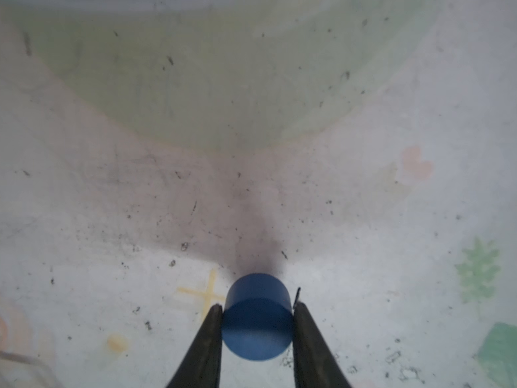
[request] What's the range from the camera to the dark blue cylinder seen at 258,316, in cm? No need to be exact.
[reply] 9
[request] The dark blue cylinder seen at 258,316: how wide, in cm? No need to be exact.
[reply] 3
